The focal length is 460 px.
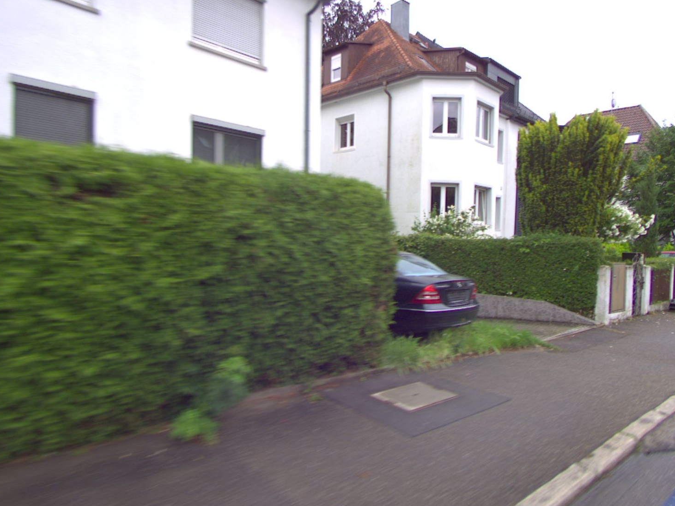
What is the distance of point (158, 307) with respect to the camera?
3.15m

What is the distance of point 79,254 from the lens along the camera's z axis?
9.35 ft

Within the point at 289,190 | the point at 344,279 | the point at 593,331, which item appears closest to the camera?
the point at 289,190

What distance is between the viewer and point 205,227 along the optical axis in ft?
11.0

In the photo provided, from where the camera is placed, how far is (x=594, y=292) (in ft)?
33.2

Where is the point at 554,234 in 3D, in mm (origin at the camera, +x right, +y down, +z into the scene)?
(5027, -419, 10743)

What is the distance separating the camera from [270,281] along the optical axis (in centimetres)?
389

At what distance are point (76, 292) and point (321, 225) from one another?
212 centimetres

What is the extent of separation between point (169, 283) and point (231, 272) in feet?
1.76

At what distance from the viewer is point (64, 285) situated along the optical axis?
9.18 ft

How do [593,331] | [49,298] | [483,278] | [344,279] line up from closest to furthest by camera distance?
1. [49,298]
2. [344,279]
3. [593,331]
4. [483,278]

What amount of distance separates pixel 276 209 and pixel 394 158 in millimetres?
14457

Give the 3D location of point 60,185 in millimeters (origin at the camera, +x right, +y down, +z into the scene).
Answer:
(-1708, -399, 2798)

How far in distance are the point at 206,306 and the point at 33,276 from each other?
1156mm

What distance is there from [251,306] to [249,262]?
0.37 meters

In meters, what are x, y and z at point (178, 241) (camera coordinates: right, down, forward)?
(-1.14, -0.08, 3.25)

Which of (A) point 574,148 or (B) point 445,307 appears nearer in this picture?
(B) point 445,307

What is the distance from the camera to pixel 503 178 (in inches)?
859

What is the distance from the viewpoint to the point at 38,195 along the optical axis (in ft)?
8.85

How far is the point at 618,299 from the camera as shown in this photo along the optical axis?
10260 millimetres

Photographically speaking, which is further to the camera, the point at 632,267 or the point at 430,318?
the point at 632,267

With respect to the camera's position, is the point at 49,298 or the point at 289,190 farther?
the point at 289,190

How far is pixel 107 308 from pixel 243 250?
3.49 ft
